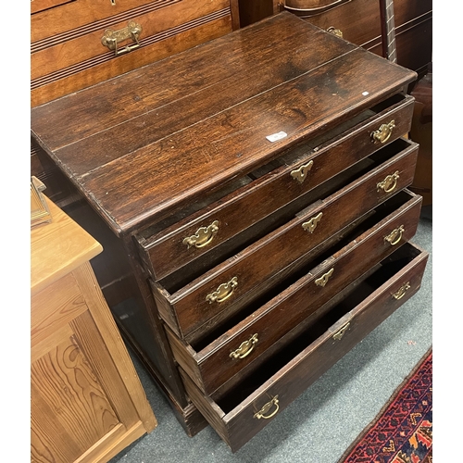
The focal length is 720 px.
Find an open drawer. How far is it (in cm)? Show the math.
Location: (269, 192)
Opposite edges: (144, 264), (411, 106)
Size in the image = √((411 - 144)² + (264 - 106)²) = 310 px
Real size ≈ 78.0 cm
Distance = focal length × real size / size in the image = 720 × 78.0 / 310 = 181.2 cm
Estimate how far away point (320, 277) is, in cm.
201.2
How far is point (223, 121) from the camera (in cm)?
186.2
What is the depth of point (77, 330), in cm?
179.5
